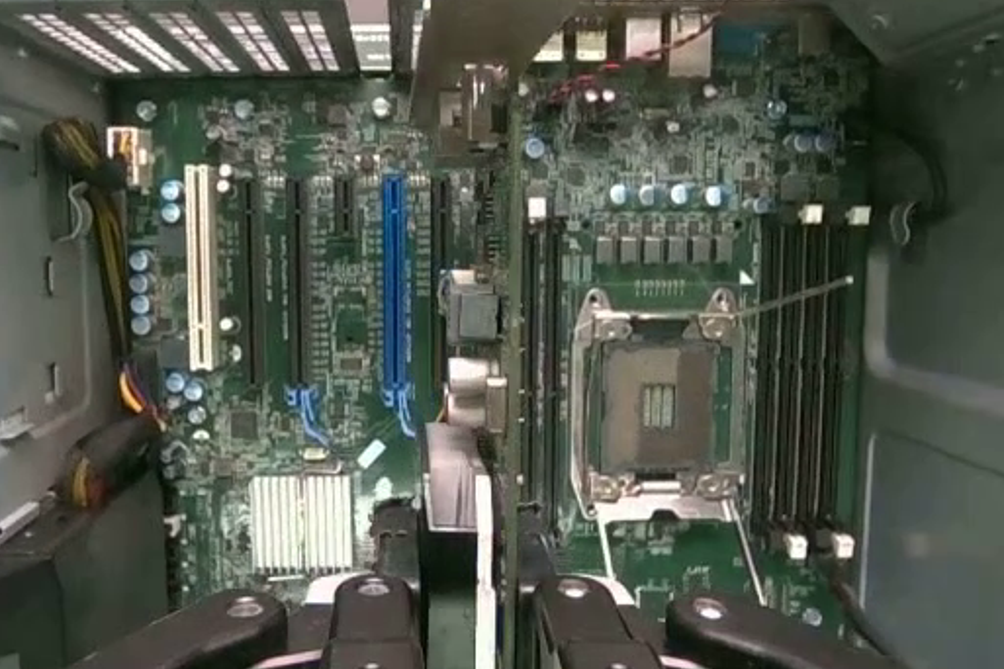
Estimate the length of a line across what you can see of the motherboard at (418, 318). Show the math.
Physical span ≈ 31.7 cm
Opposite edges: (131, 315), (857, 325)
Span in pixels = √((857 - 131)² + (325 - 315)²) = 726 px
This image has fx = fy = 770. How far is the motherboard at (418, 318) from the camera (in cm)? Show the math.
Distance = focal length × physical span / span in pixels = 770 × 31.7 / 726 = 33.6 cm
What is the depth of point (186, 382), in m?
0.33
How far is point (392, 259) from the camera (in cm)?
33.1
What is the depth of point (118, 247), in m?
0.32
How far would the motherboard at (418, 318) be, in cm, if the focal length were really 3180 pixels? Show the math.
Distance = focal length × physical span / span in pixels = 3180 × 31.7 / 726 = 138.9 cm
